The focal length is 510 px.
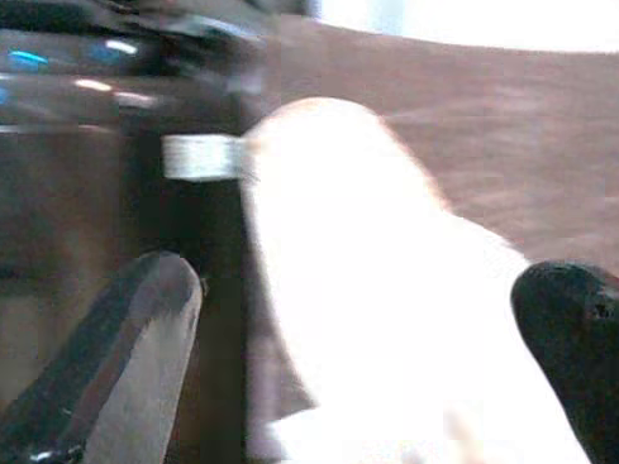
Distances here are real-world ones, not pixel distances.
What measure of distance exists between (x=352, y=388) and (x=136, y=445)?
8.44 inches

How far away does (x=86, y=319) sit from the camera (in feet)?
0.24

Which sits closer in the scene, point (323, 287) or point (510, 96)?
point (323, 287)

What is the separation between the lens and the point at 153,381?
7.3 cm

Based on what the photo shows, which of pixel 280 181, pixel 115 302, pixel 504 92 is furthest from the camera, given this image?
pixel 504 92

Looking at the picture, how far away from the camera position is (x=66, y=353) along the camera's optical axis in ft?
0.22

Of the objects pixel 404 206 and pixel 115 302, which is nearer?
pixel 115 302

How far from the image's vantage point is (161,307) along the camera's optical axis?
0.08 meters

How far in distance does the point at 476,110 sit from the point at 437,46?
5.3 cm

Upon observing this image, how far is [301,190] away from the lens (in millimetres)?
288

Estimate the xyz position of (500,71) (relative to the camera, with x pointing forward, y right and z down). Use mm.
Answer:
(371, 139, -117)

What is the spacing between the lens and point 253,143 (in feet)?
0.94

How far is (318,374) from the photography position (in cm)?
28.1

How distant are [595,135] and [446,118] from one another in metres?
0.13

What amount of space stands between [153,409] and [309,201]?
0.22 m

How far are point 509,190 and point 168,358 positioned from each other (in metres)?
0.33

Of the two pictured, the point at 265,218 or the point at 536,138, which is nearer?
the point at 265,218

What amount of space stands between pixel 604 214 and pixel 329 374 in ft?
0.83

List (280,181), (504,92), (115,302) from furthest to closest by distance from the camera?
(504,92) > (280,181) > (115,302)

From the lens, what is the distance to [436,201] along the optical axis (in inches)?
12.97

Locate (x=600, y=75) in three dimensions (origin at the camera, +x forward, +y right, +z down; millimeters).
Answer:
(392, 225, -121)

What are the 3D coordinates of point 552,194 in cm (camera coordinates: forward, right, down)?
(37.2, 17.9, -2.8)

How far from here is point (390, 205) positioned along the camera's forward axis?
303mm
